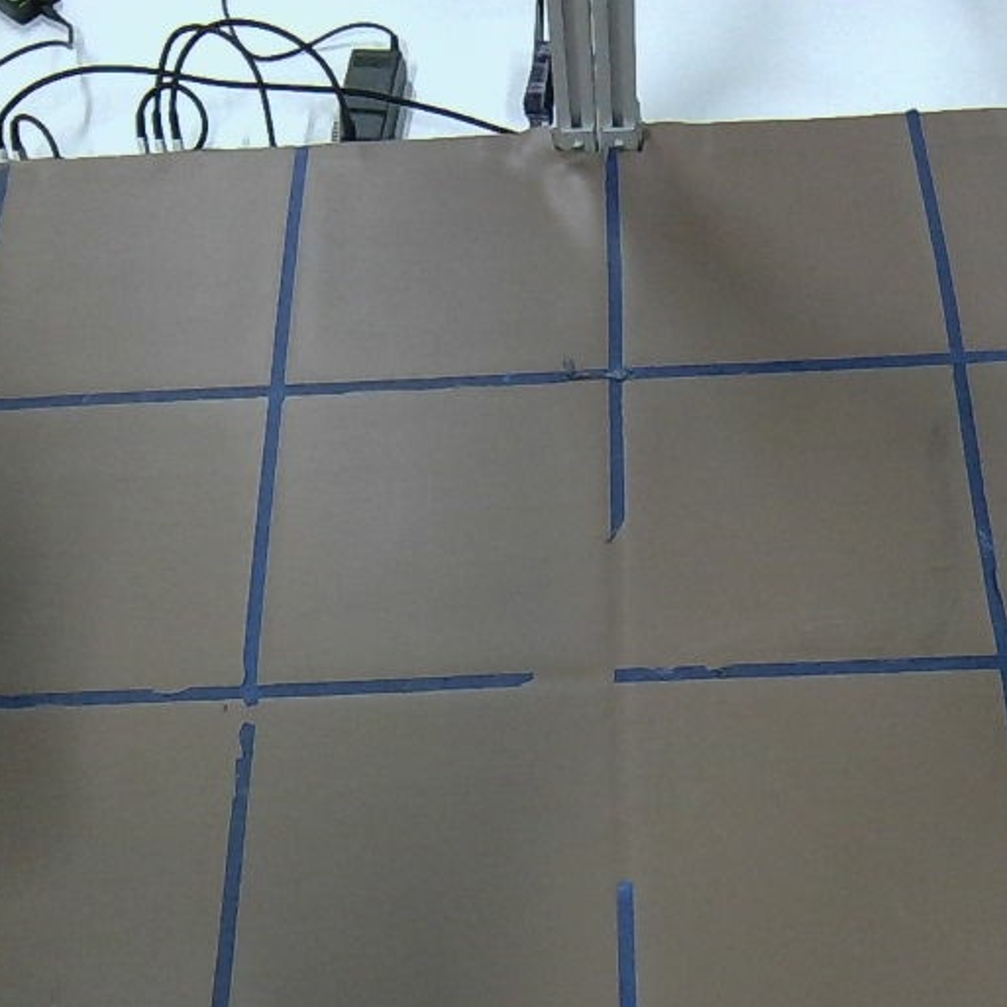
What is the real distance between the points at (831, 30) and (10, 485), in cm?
80.6
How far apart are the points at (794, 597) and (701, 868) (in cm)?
19.5
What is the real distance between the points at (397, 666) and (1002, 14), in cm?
82.9
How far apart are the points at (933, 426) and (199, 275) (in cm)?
55.9
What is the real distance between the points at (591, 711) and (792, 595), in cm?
15.5
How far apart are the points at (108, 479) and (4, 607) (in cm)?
11.5
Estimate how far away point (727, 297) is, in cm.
100.2
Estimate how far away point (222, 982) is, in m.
0.82
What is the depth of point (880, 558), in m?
0.91
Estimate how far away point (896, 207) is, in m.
1.03
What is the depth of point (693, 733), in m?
0.87
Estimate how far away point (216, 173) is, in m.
1.09
